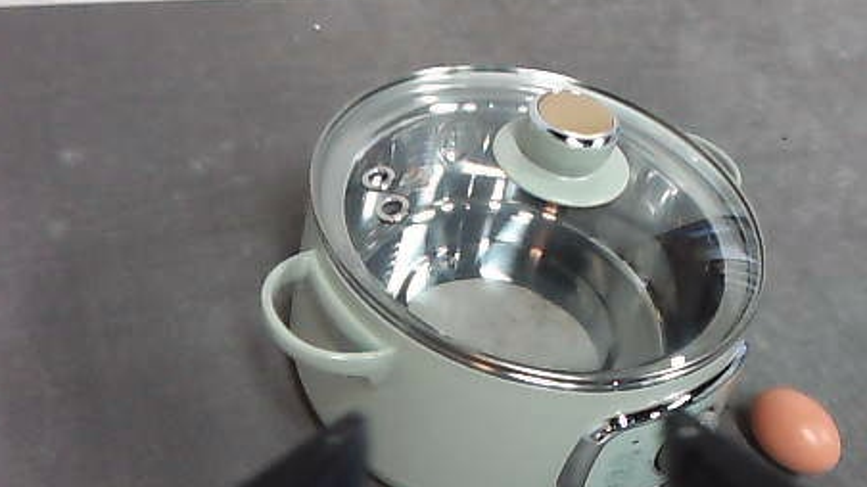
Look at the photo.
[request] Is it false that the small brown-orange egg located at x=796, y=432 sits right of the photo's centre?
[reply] No.
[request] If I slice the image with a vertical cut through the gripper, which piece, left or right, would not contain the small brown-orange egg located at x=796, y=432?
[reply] Left.
